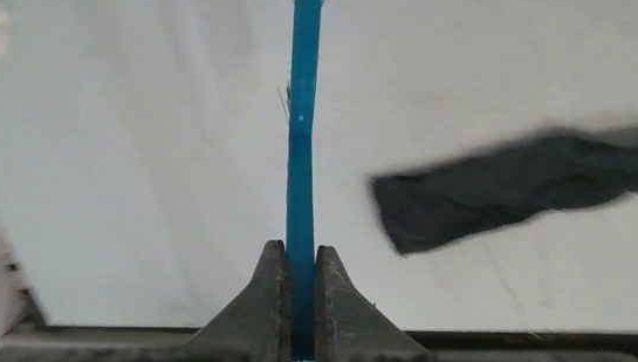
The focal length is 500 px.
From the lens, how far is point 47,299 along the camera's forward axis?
0.476 metres

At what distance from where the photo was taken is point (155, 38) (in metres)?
0.328

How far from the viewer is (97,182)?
39.4 cm

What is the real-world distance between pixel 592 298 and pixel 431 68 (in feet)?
0.586

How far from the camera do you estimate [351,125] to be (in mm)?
314

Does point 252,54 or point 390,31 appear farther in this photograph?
point 252,54

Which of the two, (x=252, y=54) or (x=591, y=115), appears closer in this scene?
(x=591, y=115)

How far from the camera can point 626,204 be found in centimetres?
28.6

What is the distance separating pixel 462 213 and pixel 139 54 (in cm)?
23.5

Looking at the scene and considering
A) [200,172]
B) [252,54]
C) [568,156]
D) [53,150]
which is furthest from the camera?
[53,150]

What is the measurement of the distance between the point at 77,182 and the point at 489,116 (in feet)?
1.028

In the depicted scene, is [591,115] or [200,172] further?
[200,172]

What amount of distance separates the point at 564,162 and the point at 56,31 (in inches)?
13.37

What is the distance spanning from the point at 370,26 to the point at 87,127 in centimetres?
22.6

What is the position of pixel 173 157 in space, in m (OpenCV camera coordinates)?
(-0.105, -0.017, 0.363)

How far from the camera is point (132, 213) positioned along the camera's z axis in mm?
398

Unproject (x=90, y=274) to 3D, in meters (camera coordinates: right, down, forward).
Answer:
(-0.203, 0.084, 0.443)

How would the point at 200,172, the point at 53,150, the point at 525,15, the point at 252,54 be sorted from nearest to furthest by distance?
the point at 525,15
the point at 252,54
the point at 200,172
the point at 53,150

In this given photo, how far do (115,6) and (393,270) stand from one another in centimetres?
25.5

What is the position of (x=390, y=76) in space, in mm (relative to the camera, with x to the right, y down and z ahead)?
(42, -60, 295)

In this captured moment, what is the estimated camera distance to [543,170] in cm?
29.0

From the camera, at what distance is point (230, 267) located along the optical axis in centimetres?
39.2

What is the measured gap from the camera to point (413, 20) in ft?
0.913
